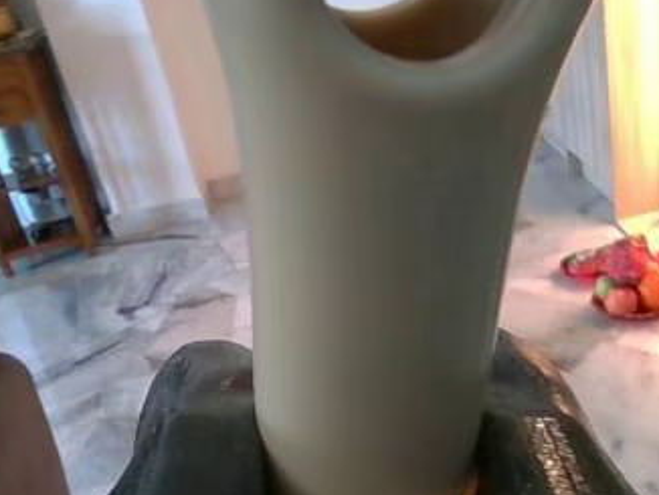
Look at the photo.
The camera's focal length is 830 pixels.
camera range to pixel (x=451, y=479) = 0.07 m
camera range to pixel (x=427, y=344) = 0.06 m
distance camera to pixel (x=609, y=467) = 0.07 m
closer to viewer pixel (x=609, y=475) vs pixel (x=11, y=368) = pixel (x=609, y=475)
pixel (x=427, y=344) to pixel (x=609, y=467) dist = 0.02 m
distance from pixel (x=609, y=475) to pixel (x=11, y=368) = 1.04 m
